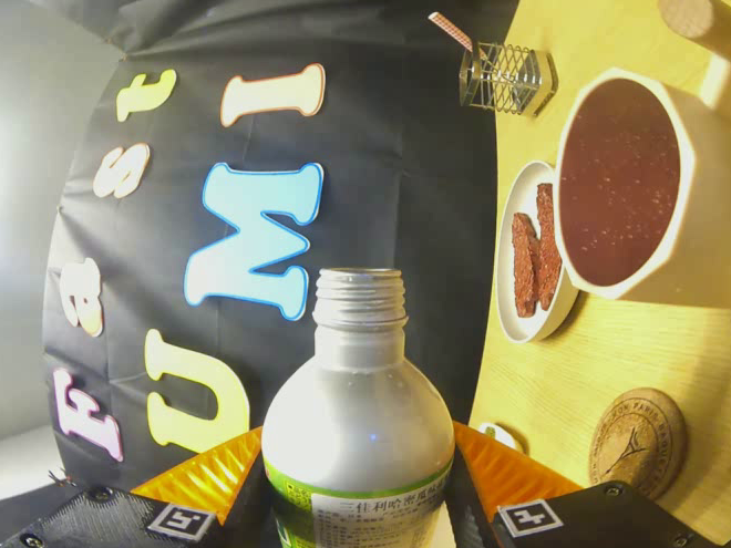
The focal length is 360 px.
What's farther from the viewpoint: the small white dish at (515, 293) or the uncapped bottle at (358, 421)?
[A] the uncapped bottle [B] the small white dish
[B] the small white dish
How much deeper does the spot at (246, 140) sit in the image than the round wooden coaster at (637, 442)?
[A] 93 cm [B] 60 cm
[B] 60 cm
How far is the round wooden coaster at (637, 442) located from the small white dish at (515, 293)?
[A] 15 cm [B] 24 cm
[B] 24 cm
